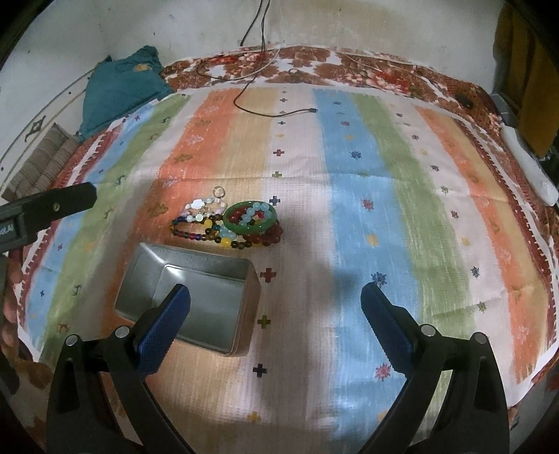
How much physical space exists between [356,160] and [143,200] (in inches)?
15.22

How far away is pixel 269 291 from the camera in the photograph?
243mm

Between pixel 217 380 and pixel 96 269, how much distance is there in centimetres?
25.7

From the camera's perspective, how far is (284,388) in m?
0.18

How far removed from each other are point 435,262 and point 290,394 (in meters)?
0.26

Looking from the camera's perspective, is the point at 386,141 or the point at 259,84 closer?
the point at 386,141

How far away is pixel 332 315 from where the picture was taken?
0.722 feet

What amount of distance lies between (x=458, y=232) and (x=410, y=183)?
4.94 inches

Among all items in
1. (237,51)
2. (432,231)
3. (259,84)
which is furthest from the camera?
(237,51)

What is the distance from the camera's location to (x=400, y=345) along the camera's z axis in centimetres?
6.5

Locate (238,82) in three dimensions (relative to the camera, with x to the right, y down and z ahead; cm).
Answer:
(-13.4, -47.9, 57.9)

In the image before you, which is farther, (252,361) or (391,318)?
(252,361)

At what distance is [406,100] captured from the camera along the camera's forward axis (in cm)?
53.0

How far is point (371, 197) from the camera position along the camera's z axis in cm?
30.9

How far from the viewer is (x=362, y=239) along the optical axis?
10.78 inches

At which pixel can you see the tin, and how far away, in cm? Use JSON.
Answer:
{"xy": [196, 297], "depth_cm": 23.3}

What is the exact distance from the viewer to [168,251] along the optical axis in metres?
0.21

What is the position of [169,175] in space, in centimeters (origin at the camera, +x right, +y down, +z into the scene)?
(-20.2, -10.0, 35.4)
